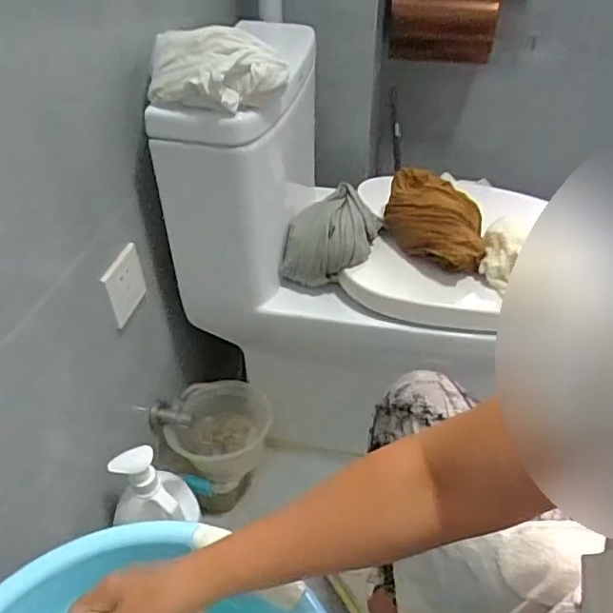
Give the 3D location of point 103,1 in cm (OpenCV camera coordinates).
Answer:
(-26.9, -40.3, 75.4)

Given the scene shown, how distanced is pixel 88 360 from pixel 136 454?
17.2 centimetres

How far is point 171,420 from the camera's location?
0.95m

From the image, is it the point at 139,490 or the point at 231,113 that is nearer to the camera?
the point at 231,113

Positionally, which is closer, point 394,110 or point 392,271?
point 392,271

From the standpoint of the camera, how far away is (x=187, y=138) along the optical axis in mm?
700

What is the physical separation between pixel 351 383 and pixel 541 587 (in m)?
0.50

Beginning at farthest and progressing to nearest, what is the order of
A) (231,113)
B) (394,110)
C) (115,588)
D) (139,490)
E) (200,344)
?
(394,110) > (200,344) > (139,490) > (231,113) > (115,588)

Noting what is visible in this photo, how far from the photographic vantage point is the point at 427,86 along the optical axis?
1255 millimetres

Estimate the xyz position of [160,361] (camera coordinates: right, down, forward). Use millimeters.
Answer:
(-237, 89, 926)

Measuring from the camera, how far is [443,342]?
0.85m

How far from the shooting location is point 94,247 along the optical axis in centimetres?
76.9

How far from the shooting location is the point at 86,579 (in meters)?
0.53

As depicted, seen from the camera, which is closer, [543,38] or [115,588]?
[115,588]

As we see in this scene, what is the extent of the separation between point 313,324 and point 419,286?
172mm

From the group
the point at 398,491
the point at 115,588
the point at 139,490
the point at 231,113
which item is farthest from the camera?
the point at 139,490

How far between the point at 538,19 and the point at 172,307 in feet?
3.07

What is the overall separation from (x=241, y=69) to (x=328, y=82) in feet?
1.88

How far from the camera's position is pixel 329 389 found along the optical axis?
100.8 centimetres

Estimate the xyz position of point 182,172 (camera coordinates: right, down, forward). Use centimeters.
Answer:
(-16.0, -17.3, 73.6)

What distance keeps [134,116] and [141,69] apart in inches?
2.77

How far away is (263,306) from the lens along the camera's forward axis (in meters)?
0.88

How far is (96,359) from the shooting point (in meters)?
0.86
